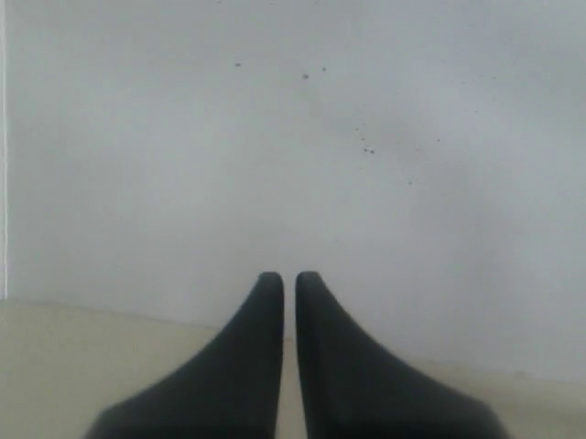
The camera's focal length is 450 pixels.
distance camera to point 297,267 (centimetres): 67.8
point 224,157 depth value (centimetres): 62.9
point 566,40 to point 320,255 dist (centimetres): 43.3
point 224,157 ↔ point 417,37 distance (centimetres): 30.0
camera range to point 281,242 (centimetres): 66.8
